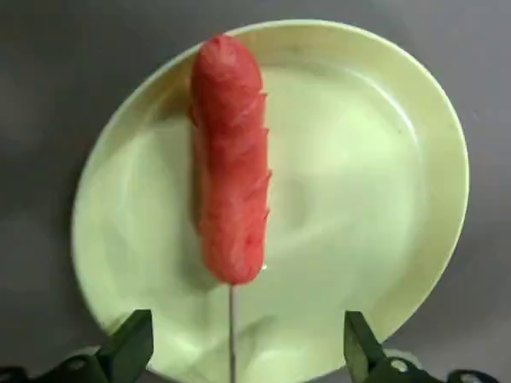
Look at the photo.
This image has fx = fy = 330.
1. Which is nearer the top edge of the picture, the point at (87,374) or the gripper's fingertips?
the gripper's fingertips
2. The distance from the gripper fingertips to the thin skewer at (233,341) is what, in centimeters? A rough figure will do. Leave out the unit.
3
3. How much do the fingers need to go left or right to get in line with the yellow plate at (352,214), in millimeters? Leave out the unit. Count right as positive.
52
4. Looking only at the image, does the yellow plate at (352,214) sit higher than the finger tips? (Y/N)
Y
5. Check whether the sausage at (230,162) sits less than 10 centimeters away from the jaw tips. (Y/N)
Y
